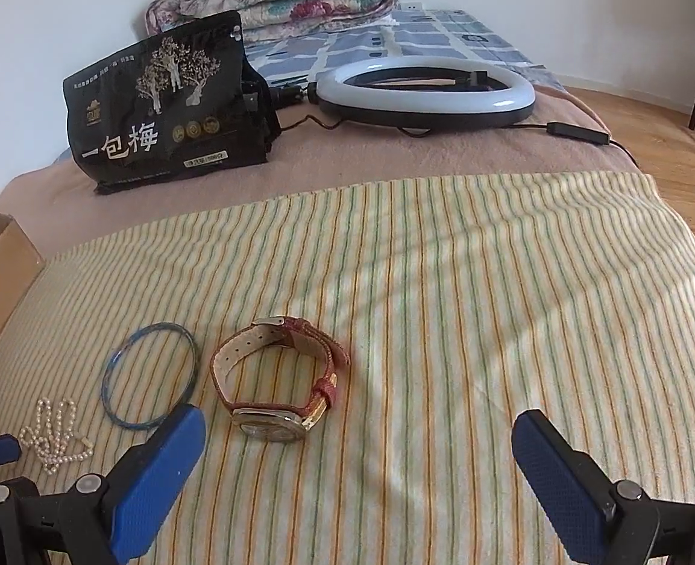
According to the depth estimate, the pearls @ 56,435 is 16 centimetres from the camera.
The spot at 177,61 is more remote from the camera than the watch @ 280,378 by 10 centimetres.
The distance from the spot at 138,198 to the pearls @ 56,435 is 25 centimetres.
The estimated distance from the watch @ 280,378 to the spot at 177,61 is 30 centimetres.
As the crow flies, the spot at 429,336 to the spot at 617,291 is 12 centimetres.
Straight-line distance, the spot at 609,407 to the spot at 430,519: 10 centimetres.
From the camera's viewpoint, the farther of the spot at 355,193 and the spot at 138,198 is the spot at 138,198.
